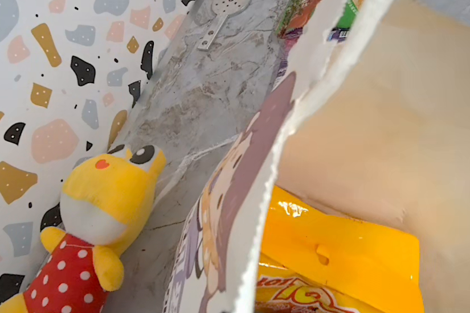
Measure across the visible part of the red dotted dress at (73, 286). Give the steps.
Actual size ≈ 6.8 cm
Endpoints: (39, 273), (105, 299)
Apparent size = √((105 − 39)² + (299 − 273)²) = 71 px
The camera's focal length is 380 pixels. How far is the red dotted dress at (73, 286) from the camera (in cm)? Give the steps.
Depth = focal length × actual size / apparent size = 380 × 6.8 / 71 = 36.4 cm
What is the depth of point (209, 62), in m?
0.549
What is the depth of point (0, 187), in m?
0.426
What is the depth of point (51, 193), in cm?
48.1
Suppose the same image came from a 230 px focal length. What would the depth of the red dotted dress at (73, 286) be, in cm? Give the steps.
Depth = focal length × actual size / apparent size = 230 × 6.8 / 71 = 22.0 cm
